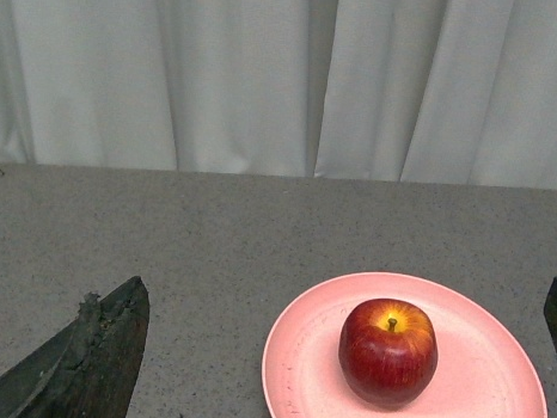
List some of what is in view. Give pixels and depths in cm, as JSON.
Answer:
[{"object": "apple", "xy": [387, 350], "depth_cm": 34.6}, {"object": "plate", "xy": [478, 415], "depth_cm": 37.7}]

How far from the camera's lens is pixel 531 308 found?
0.491m

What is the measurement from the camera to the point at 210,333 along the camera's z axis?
450 mm

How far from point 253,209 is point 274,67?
18.4 centimetres

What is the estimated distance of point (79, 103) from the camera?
657mm

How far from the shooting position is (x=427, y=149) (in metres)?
0.662

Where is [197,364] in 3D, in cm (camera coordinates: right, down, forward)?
(-7.0, 13.7, 42.1)

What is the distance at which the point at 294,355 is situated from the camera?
416 mm

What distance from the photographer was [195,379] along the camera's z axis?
1.341 ft

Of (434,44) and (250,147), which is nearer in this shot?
(434,44)

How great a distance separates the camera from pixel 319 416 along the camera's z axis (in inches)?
14.76

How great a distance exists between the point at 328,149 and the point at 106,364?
1.982 feet

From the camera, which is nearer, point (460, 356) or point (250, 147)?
point (460, 356)

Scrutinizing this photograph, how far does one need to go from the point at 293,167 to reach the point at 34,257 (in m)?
0.350

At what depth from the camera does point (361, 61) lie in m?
0.592

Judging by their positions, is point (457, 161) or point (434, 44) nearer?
point (434, 44)

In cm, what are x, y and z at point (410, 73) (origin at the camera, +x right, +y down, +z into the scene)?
(17.2, -17.7, 61.2)
